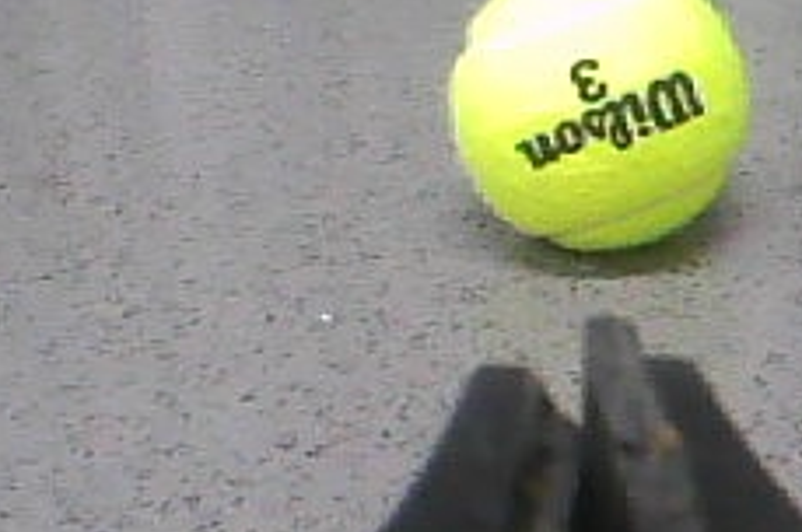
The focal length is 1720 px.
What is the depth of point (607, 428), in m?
0.101
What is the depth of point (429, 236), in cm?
40.1
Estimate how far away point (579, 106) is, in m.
0.358
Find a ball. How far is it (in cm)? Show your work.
Position in the image: (597, 92)
Edges: (462, 51), (736, 151)
Size in the image = √((736 − 462)² + (151 − 51)²) = 292 px
True size ≈ 6.3 cm
Distance from the camera = focal length × true size ÷ size in the image = 1720 × 6.3 ÷ 292 = 37.1 cm
